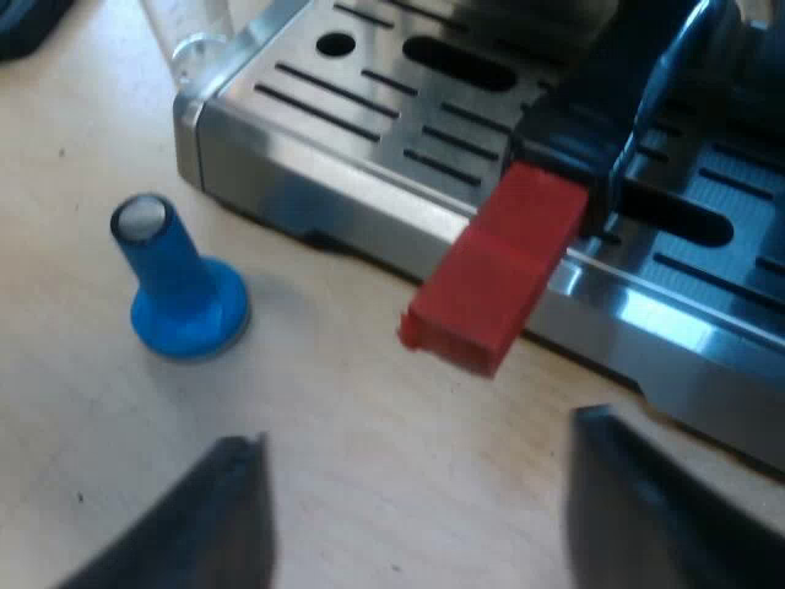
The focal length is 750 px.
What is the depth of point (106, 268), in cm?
36.4
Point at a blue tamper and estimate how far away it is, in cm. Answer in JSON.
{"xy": [178, 288], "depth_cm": 30.9}
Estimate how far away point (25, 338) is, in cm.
34.6
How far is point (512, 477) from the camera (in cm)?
29.9
